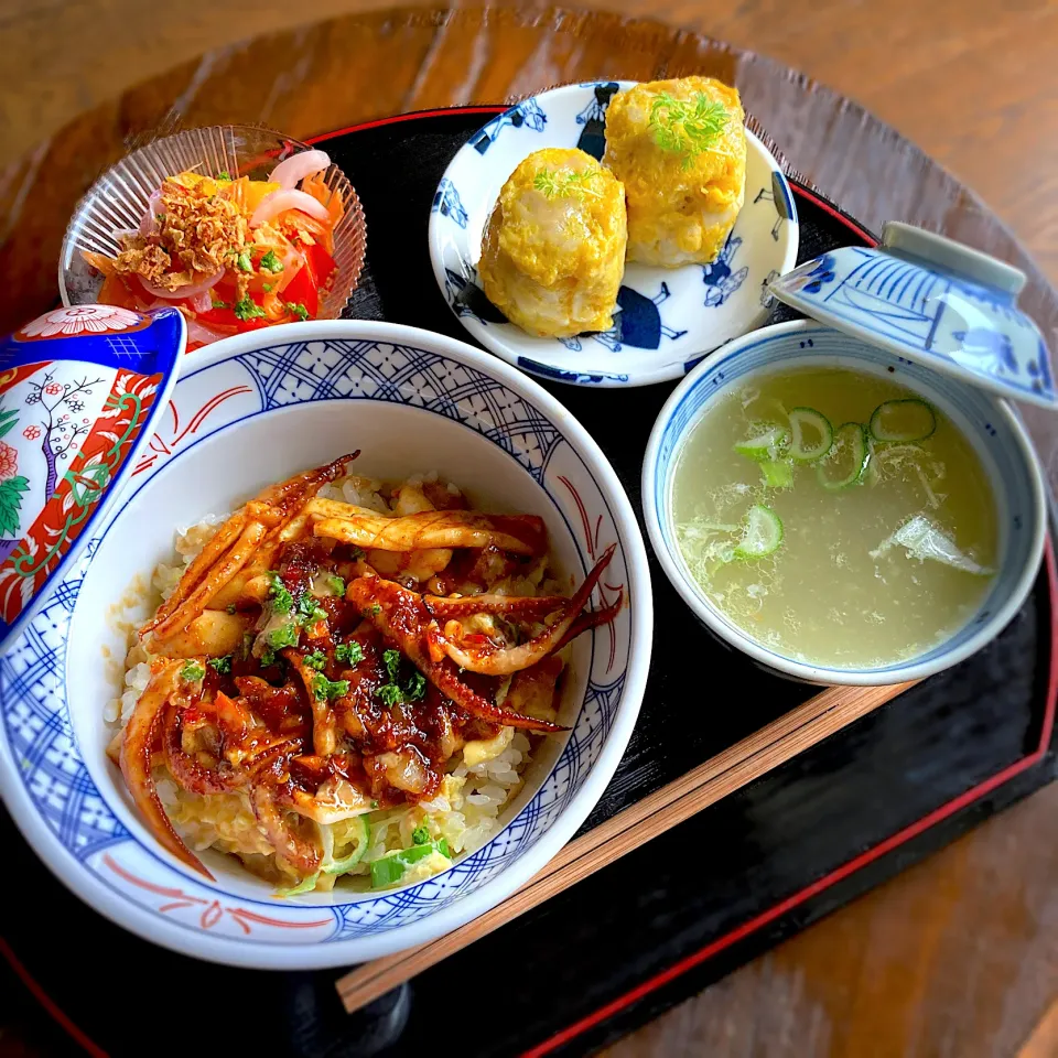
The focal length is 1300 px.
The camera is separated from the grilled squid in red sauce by 329 mm.
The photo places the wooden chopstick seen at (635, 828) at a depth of 359 mm.
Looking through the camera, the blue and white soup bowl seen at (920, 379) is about 392 mm away.
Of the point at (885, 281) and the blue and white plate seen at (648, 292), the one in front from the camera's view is the point at (885, 281).
